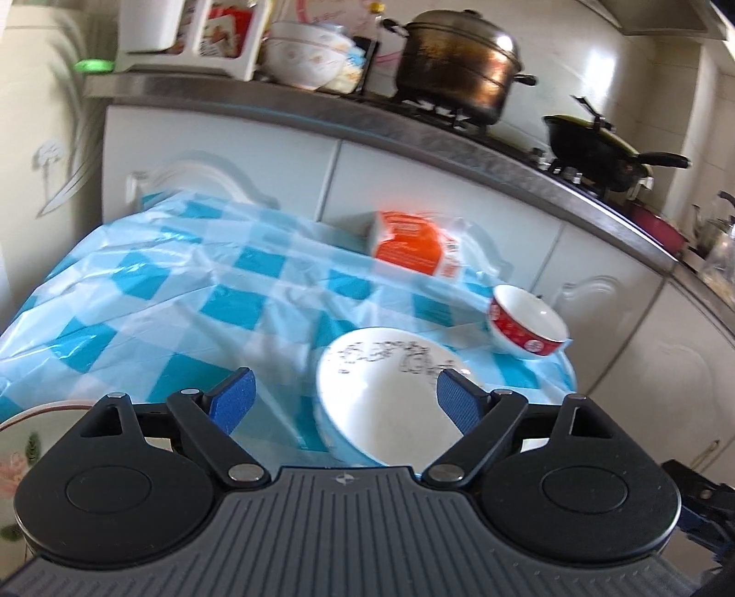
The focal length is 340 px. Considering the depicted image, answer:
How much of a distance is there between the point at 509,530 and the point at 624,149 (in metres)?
0.792

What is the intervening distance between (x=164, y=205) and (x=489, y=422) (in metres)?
0.463

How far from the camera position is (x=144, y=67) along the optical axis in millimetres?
355

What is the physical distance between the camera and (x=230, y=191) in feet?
1.533

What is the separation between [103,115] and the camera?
43.7 centimetres

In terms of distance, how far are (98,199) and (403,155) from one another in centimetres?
58.4

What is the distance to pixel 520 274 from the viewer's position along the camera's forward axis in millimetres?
549

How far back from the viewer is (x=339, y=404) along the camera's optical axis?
0.739 ft

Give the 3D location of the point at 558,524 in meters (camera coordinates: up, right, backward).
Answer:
(-0.041, 0.036, -0.041)

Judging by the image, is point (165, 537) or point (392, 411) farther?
point (392, 411)

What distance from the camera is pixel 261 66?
401mm

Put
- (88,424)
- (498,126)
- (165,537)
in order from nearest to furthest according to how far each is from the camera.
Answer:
(165,537) → (88,424) → (498,126)

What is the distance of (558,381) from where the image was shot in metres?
0.354

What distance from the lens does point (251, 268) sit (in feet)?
1.201

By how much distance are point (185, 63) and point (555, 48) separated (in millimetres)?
1030

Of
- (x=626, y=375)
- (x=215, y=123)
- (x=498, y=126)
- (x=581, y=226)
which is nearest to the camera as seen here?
(x=215, y=123)

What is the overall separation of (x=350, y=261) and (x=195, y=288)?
0.196m

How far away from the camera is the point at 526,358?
14.01 inches

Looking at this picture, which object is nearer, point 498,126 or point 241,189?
point 241,189

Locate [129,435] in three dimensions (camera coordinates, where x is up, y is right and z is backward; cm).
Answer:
(-3.5, -5.4, -6.5)

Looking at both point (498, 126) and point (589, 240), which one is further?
point (498, 126)

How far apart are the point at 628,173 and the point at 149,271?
889 mm

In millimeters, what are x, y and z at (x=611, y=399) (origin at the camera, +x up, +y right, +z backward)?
(-279, 671, -656)
